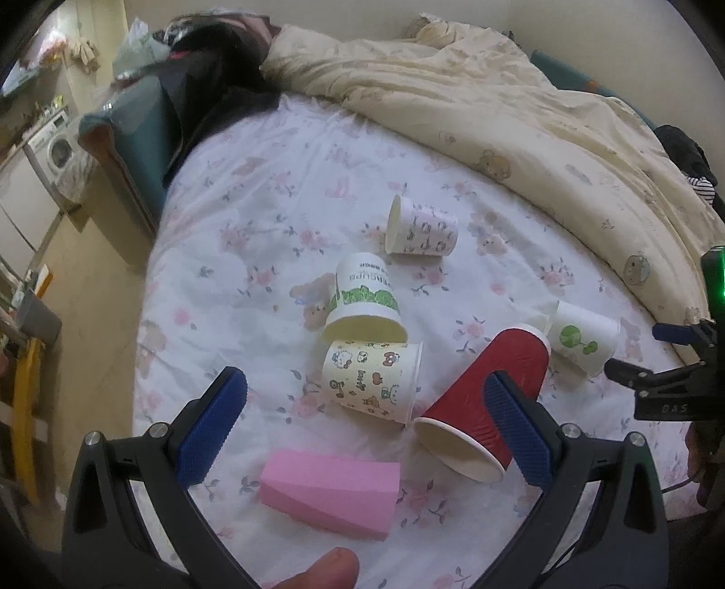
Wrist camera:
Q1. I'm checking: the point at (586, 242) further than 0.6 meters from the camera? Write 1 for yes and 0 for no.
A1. 0

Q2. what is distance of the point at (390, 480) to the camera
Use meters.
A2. About 0.155 meters

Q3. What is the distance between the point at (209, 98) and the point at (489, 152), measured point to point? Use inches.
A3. About 27.6 inches

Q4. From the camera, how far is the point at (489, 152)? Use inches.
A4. About 14.9 inches

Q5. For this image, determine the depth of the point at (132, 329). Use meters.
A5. About 0.760 meters

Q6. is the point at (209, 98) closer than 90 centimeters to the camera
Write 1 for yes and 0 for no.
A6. 1

